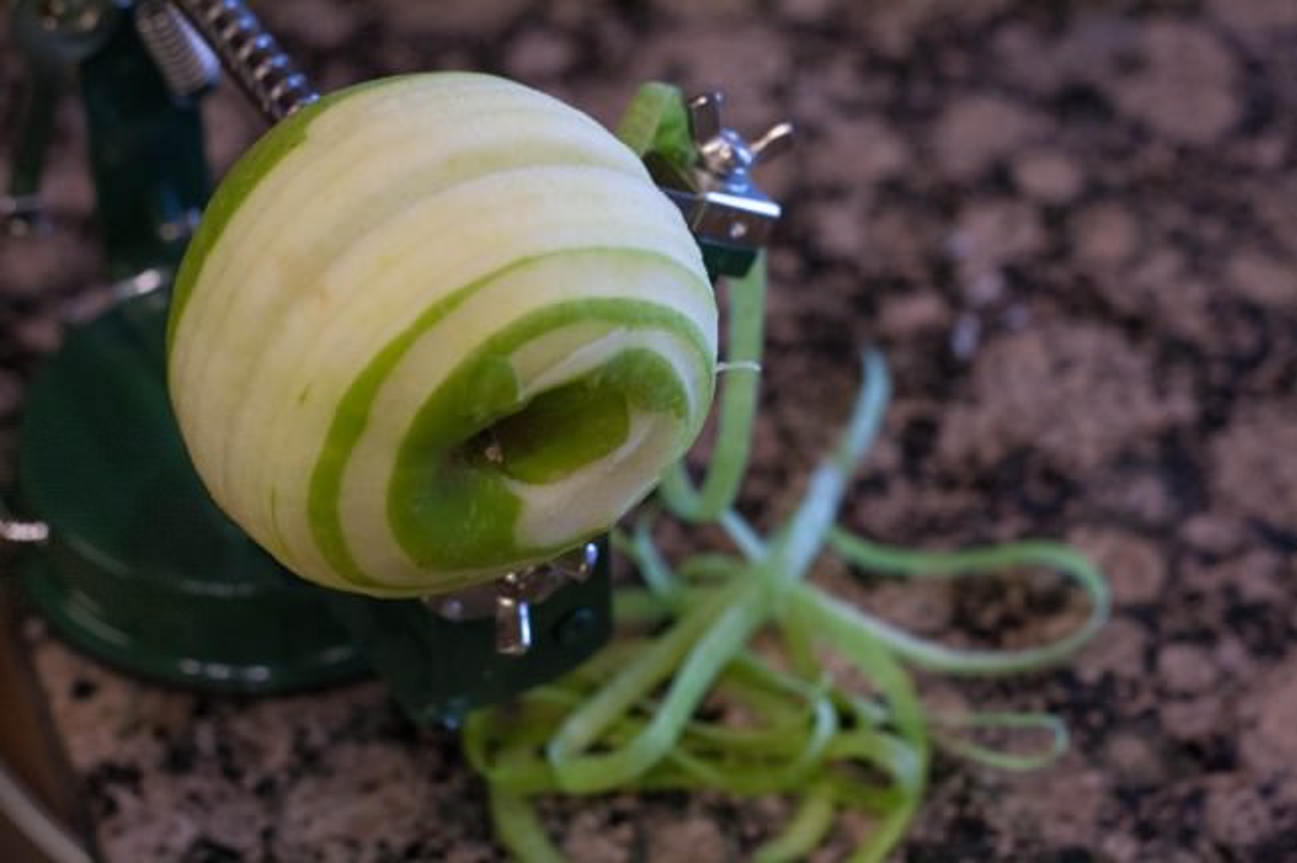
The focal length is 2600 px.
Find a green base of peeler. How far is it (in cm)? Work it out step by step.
Pixel: (210, 572)
Endpoints: (22, 448), (498, 700)
Span in the image = √((498 − 22)² + (700 − 448)²) = 539 px
True span ≈ 9.9 cm
Depth = focal length × true span / span in the image = 2600 × 9.9 / 539 = 47.8 cm
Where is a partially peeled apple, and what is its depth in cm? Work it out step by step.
Pixel: (436, 334)
Endpoints: (180, 426), (696, 246)
Span in the image = √((696 − 180)² + (426 − 246)²) = 546 px
True span ≈ 7.2 cm
Depth = focal length × true span / span in the image = 2600 × 7.2 / 546 = 34.3 cm
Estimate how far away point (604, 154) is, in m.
0.346
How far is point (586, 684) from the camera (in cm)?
47.8
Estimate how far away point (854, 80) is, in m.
0.612
